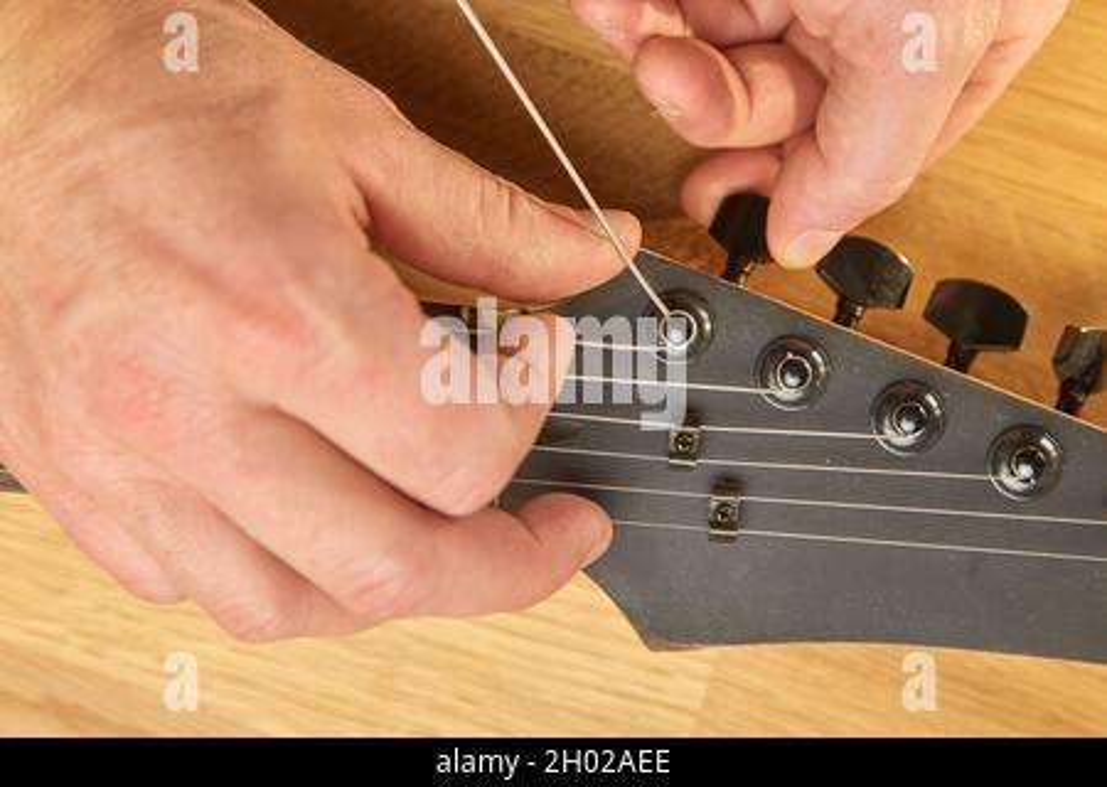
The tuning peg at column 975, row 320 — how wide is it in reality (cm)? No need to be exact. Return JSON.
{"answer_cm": 2}
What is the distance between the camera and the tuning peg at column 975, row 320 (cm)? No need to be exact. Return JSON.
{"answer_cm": 48}
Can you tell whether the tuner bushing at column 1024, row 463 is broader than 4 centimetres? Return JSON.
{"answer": false}
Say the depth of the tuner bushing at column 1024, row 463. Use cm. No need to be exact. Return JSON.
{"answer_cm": 48}
